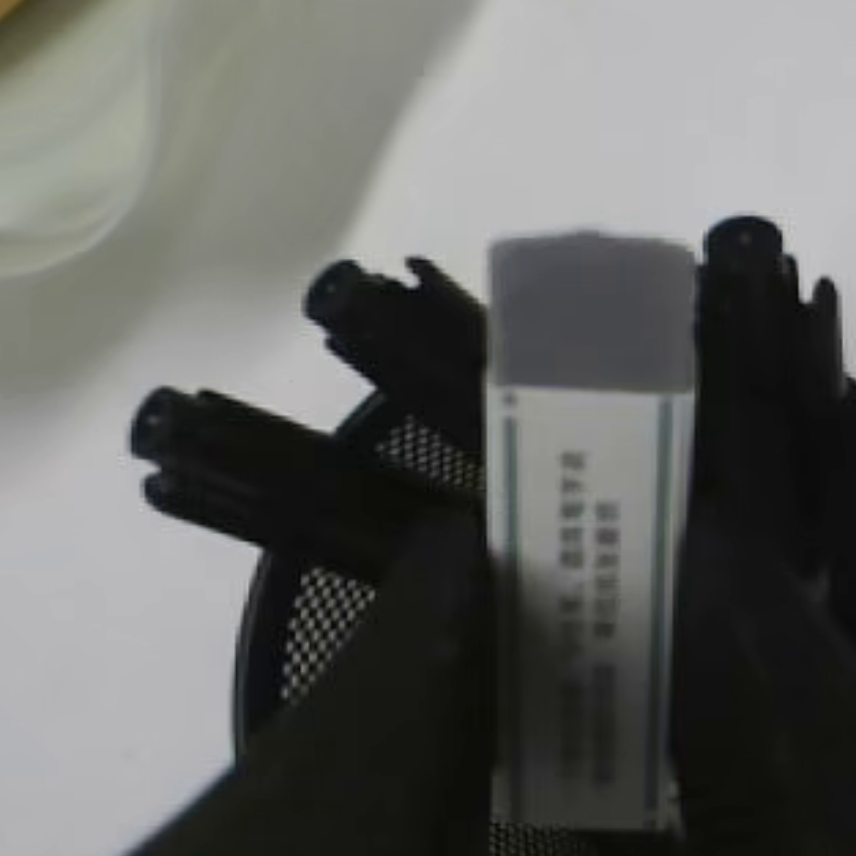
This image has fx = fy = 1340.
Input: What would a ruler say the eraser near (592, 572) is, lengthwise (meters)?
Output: 0.051 meters.
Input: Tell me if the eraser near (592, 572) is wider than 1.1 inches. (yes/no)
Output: No.
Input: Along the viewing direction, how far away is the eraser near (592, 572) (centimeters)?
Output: 10.6 centimeters.
